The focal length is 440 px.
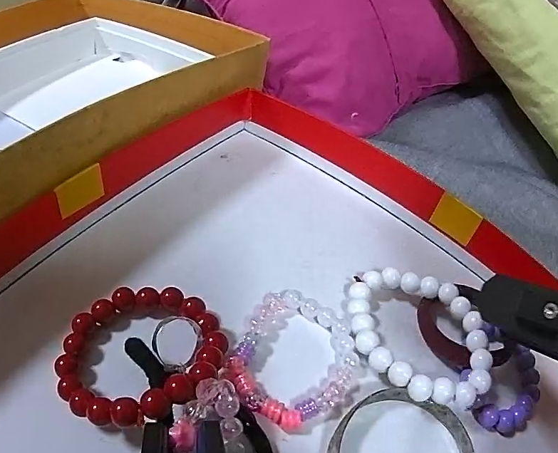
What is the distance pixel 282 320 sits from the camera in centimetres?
17.2

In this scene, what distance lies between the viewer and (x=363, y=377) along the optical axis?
0.159 m

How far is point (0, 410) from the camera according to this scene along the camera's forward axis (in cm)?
11.9

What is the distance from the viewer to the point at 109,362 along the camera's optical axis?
144mm

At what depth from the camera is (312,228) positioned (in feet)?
0.714

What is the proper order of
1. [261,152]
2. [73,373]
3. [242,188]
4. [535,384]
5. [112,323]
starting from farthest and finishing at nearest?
1. [261,152]
2. [242,188]
3. [535,384]
4. [112,323]
5. [73,373]

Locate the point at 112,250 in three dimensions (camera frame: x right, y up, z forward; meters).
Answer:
(-0.072, -0.009, 0.181)

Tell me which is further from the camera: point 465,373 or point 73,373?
point 465,373

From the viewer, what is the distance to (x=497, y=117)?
0.396 metres

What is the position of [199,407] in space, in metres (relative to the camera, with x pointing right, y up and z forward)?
(-0.023, -0.055, 0.124)

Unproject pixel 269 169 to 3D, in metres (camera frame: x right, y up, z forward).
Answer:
(-0.005, 0.032, 0.246)

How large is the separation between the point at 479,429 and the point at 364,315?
0.230 feet

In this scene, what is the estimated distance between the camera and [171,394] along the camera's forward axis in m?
0.124

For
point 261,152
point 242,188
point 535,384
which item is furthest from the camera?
point 261,152

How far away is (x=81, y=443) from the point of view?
4.71 inches

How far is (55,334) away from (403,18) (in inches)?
13.95

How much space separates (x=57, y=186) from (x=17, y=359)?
0.241 feet

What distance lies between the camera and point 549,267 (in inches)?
10.77

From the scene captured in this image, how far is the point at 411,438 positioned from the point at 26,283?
6.58 inches

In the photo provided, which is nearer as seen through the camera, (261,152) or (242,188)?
(242,188)

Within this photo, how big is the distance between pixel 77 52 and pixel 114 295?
0.229m

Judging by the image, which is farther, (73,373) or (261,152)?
(261,152)

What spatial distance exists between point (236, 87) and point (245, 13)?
8.2 centimetres
